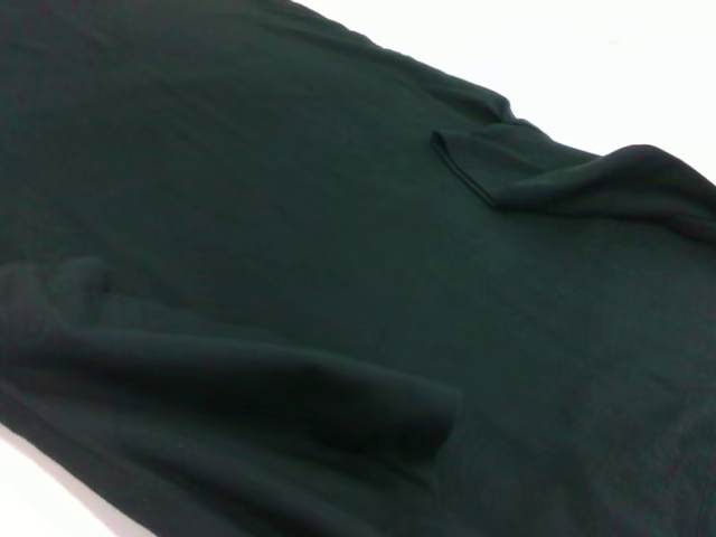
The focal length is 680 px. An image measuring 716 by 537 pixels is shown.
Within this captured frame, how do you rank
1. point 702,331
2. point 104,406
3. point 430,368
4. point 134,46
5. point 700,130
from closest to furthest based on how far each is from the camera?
point 104,406
point 430,368
point 702,331
point 134,46
point 700,130

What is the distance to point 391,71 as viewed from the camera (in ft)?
1.981

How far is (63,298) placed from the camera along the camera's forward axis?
295 mm

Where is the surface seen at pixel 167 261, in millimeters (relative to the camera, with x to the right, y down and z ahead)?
(-92, -6, 343)

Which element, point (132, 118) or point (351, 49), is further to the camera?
point (351, 49)

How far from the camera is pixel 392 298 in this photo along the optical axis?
35.5cm

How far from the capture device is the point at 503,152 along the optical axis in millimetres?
497

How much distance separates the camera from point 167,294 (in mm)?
324

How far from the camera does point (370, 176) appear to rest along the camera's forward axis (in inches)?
17.82

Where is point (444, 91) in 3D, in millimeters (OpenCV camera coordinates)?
(80, -155, 582)

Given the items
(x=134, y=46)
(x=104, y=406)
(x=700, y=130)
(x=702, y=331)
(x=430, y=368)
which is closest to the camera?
(x=104, y=406)

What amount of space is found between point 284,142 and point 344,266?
5.37 inches

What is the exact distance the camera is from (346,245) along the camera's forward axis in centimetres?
38.4

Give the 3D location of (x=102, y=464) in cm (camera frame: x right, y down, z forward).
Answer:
(-8.6, 6.7, 23.9)

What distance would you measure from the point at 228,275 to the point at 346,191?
11.7 centimetres

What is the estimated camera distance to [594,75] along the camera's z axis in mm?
744

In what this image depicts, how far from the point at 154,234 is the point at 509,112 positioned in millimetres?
326

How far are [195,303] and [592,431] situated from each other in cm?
19.0

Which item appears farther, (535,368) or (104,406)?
(535,368)

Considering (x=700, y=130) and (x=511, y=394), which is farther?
(x=700, y=130)

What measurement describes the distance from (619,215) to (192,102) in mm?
304

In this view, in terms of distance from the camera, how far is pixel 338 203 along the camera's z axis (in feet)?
1.376

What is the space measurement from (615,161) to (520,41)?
0.379 metres
